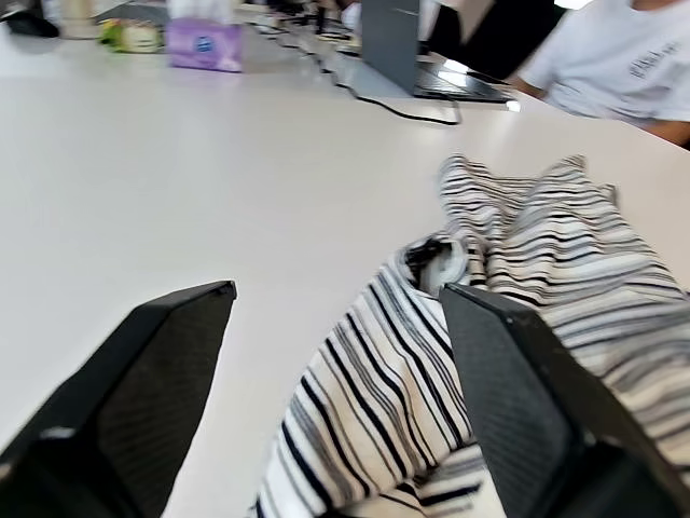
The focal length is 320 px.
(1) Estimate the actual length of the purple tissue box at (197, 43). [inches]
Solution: 4.7 in.
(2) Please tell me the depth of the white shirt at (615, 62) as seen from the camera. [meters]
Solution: 0.858 m.
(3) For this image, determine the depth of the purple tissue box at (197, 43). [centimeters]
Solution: 54.1 cm.
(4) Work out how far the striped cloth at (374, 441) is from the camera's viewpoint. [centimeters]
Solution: 15.0 cm.
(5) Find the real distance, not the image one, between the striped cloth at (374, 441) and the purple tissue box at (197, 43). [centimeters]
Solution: 65.8 cm.
